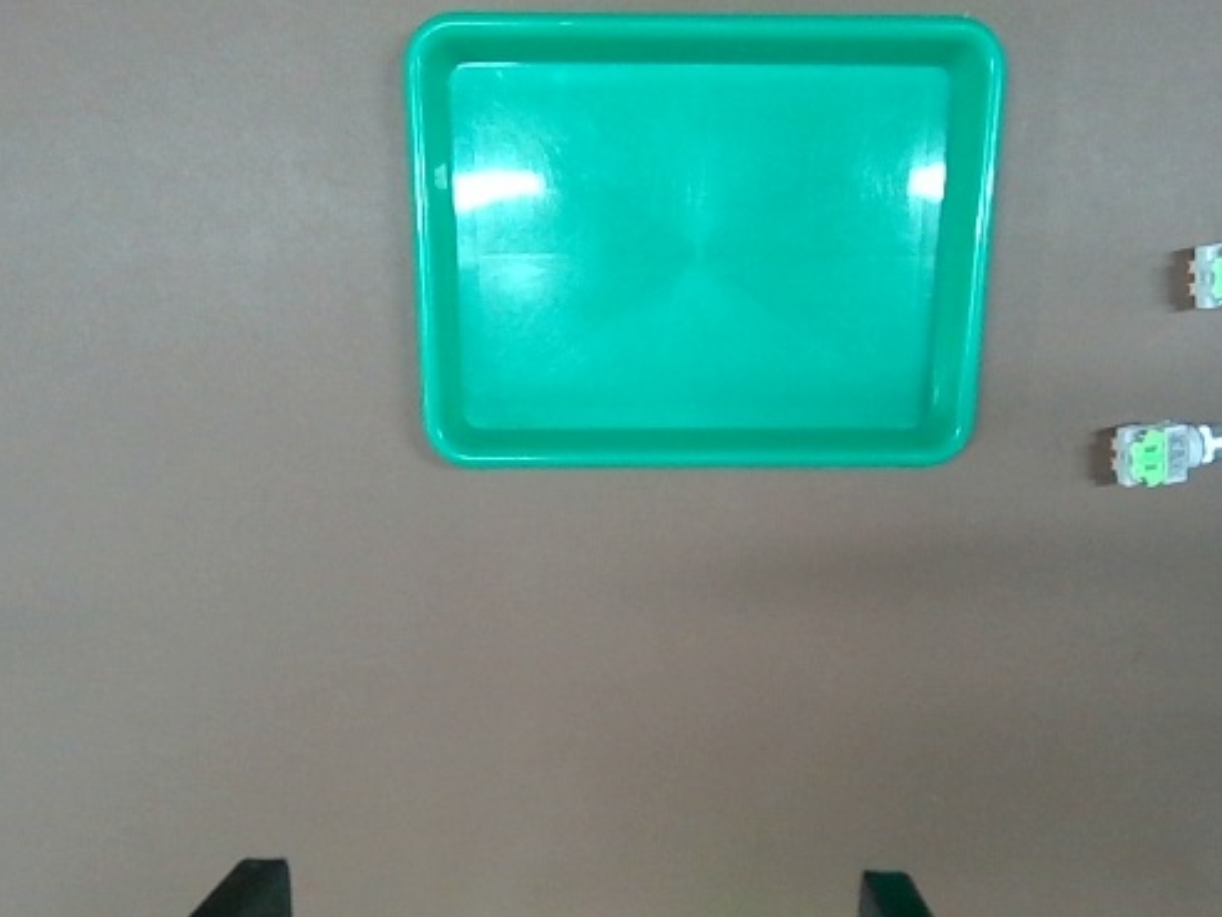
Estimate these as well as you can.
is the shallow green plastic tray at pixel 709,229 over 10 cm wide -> Yes.
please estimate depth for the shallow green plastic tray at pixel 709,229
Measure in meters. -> 0.58
